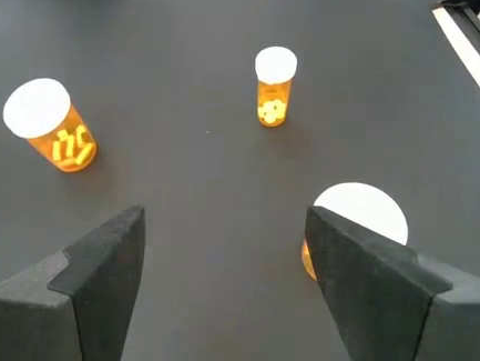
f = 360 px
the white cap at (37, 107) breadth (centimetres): 4.6
